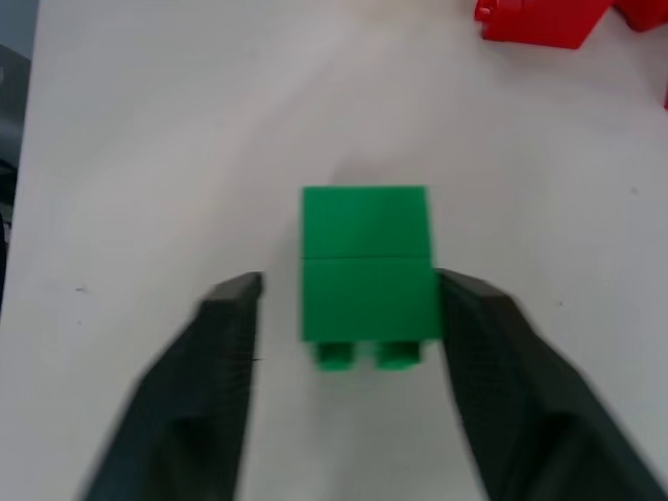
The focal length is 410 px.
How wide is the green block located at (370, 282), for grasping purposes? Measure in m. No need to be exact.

0.03 m

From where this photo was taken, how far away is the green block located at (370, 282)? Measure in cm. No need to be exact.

9 cm

